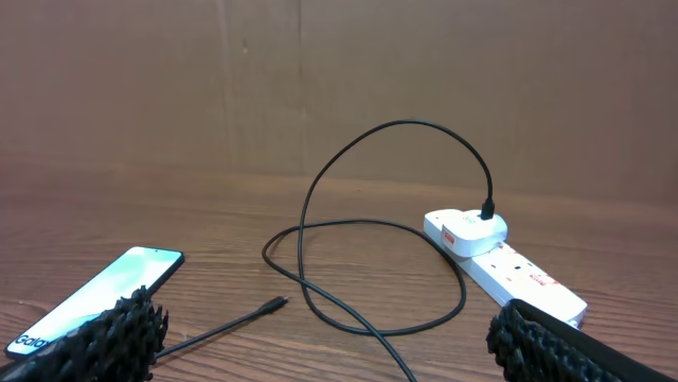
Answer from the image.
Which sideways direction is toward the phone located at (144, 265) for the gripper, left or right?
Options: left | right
left
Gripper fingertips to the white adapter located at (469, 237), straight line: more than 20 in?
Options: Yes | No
No
